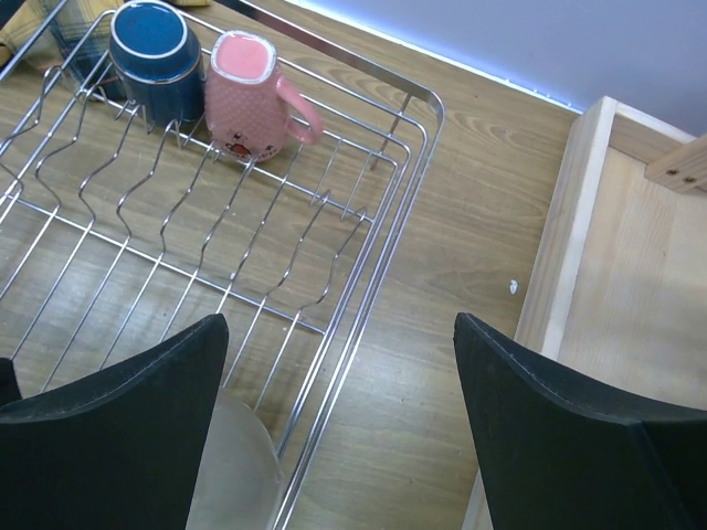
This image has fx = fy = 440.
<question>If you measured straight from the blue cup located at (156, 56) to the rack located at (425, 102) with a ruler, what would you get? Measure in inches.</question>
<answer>10.5 in</answer>
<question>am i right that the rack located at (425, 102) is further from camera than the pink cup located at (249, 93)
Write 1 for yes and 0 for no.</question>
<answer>1</answer>
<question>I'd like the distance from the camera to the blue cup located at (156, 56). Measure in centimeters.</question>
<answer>30.0 cm</answer>
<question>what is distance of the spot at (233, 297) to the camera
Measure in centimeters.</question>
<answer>37.9 cm</answer>
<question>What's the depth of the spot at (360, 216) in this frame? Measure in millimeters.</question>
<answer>412 mm</answer>
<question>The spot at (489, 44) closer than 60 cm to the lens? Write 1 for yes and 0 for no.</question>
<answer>1</answer>
